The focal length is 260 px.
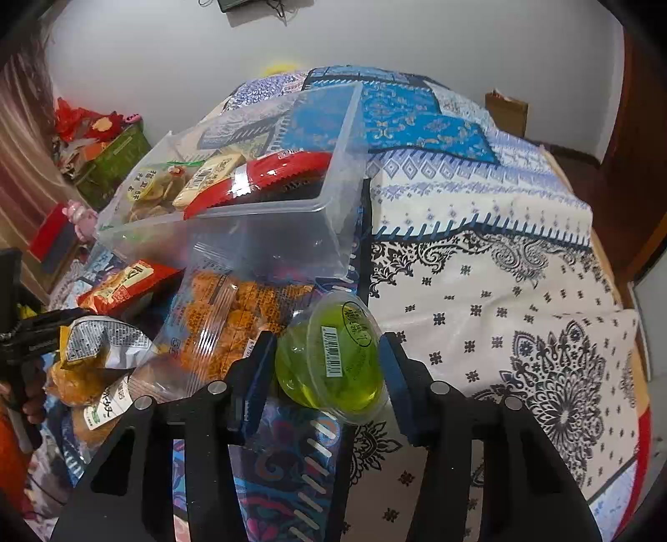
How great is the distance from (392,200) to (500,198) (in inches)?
3.45

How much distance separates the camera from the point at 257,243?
141 millimetres

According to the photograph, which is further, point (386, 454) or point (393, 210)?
point (393, 210)

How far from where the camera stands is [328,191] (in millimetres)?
110

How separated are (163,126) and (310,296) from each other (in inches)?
68.36

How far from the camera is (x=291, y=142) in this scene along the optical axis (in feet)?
0.871

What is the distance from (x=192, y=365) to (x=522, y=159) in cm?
35.3

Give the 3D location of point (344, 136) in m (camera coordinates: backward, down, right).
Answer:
(-0.130, -0.079, 0.010)

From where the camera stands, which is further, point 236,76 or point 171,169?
point 236,76

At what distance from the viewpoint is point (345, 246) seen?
155 mm

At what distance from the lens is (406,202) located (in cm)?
18.6

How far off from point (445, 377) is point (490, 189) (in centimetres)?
15.5

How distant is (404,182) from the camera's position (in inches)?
7.83

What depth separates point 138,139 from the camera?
3.759ft

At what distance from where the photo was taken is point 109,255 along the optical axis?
0.915ft

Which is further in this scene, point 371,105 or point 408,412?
point 371,105

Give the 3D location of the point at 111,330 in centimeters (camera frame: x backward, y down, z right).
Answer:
(-10.8, 3.1, -12.4)

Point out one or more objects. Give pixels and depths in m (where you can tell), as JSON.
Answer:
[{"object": "green jelly cup", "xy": [329, 359], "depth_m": 0.101}, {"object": "clear bin", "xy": [234, 225]}, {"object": "patchwork bedspread", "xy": [480, 292], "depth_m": 0.127}]
